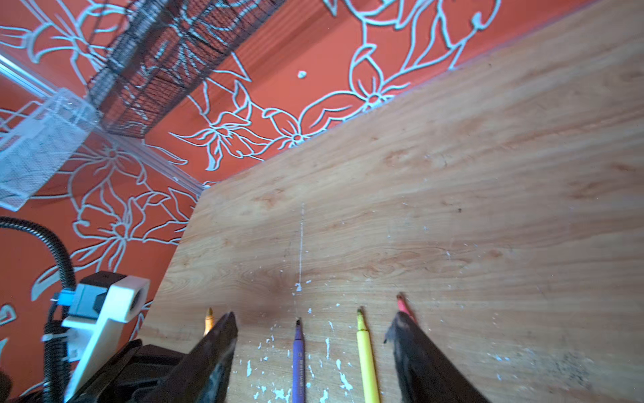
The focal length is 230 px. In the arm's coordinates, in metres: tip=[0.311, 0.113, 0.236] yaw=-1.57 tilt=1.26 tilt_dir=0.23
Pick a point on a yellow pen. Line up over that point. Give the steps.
Yellow pen: pixel (370, 384)
Going straight down, the gripper lands at: (439, 371)
Error right in the picture ≈ -0.073 m
Error up in the picture ≈ -0.007 m
Picture right, in the arm's axes = (cos(yaw), sin(yaw)) = (cos(-1.57), sin(-1.57)) = (0.001, -1.000)
Picture up, in the arm's axes = (-sin(yaw), cos(yaw)) = (1.000, 0.001)
Move = error right * picture right + error up * picture up = -0.073 * (0.001, -1.000) + (-0.007) * (1.000, 0.001) = (-0.007, 0.073) m
Target = tip + move = (0.311, 0.113) + (-0.007, 0.073) = (0.304, 0.186) m
Distance to move = sqrt((-0.007)^2 + 0.073^2) = 0.073 m
Already lined up (within 0.02 m)? 0.073 >= 0.02, so no
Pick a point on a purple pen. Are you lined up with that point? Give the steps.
Purple pen: pixel (298, 343)
Going straight down, the gripper lands at: (439, 371)
Error right in the picture ≈ -0.174 m
Error up in the picture ≈ 0.040 m
Picture right, in the arm's axes = (cos(yaw), sin(yaw)) = (cos(-1.57), sin(-1.57)) = (0.001, -1.000)
Picture up, in the arm's axes = (-sin(yaw), cos(yaw)) = (1.000, 0.001)
Move = error right * picture right + error up * picture up = -0.174 * (0.001, -1.000) + 0.040 * (1.000, 0.001) = (0.040, 0.174) m
Target = tip + move = (0.311, 0.113) + (0.040, 0.174) = (0.351, 0.287) m
Distance to move = sqrt(0.040^2 + 0.174^2) = 0.179 m
Lined up (within 0.02 m)? 0.179 >= 0.02, so no
